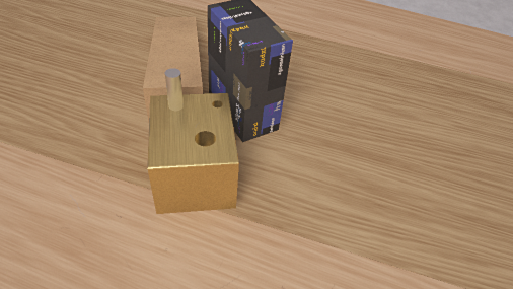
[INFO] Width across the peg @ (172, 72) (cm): 1.0
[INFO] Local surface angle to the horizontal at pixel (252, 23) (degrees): 0
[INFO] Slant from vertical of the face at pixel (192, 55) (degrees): 75
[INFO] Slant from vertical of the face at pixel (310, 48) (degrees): 90
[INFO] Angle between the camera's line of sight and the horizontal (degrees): 46
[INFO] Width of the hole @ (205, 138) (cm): 1.4
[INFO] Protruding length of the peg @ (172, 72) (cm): 2.9
